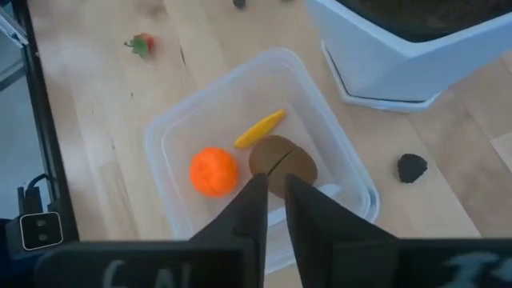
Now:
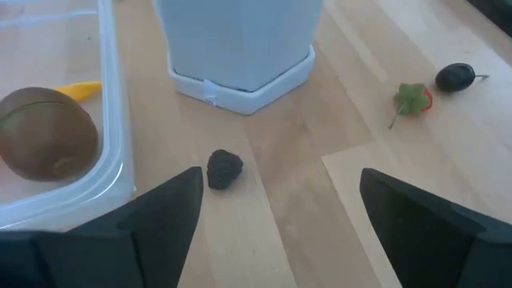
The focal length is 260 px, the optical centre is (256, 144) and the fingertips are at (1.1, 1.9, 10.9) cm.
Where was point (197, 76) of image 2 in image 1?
[370, 96]
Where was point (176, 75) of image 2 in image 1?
[350, 98]
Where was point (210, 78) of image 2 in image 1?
[385, 98]
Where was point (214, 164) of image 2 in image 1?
[406, 167]
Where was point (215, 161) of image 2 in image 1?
[406, 165]
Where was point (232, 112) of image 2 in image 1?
[398, 114]
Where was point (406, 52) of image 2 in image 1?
out of view
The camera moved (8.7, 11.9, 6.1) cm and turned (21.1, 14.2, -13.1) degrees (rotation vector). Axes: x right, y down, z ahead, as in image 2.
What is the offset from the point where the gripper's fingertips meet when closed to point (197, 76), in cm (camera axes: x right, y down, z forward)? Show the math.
Match in image 1: (370, 96)
Lens distortion: small
With the camera's turn undone = (370, 96) rotated by (-21.1, -14.2, 13.1) degrees = (297, 211)
Parallax in y = 211 − 76 = 135 px
Pixels from centre = 211 − 144 = 67 px
Depth = (focal length × move down − pixels from centre × move ahead) / parallax = (260 × 11.9 − 67 × 6.1) / 135 = (3094 − 408.7) / 135 = 2685.3 / 135 = 19.9 cm
Right of the camera = (x − centre x) × depth / focal length = (197 − 256) × 19.9 / 260 = -4.5 cm
Down from the camera = (y − centre y) × depth / focal length = (76 − 144) × 19.9 / 260 = -5.2 cm
From the fingertips = (right, down, depth) − fingertips = (-4.5, -5.2, 19.9) − (1.1, 1.9, 10.9) = (-5.6, -7.1, 9.0) cm
Would closing now pinch that exact spot? no
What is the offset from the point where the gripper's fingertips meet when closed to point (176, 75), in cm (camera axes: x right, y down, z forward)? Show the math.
Match in image 1: (350, 98)
Lens distortion: small
With the camera's turn undone = (350, 98) rotated by (-21.1, -14.2, 13.1) degrees = (279, 209)
Parallax in y = 209 − 75 = 134 px
Pixels from centre = 209 − 144 = 65 px
Depth = (focal length × move down − pixels from centre × move ahead) / parallax = (260 × 11.9 − 65 × 6.1) / 134 = (3094 − 396.5) / 134 = 2697.5 / 134 = 20.1 cm
Right of the camera = (x − centre x) × depth / focal length = (176 − 256) × 20.1 / 260 = -6.2 cm
Down from the camera = (y − centre y) × depth / focal length = (75 − 144) × 20.1 / 260 = -5.3 cm
From the fingertips = (right, down, depth) − fingertips = (-6.2, -5.3, 20.1) − (1.1, 1.9, 10.9) = (-7.3, -7.2, 9.2) cm
Would closing now pinch that exact spot? no
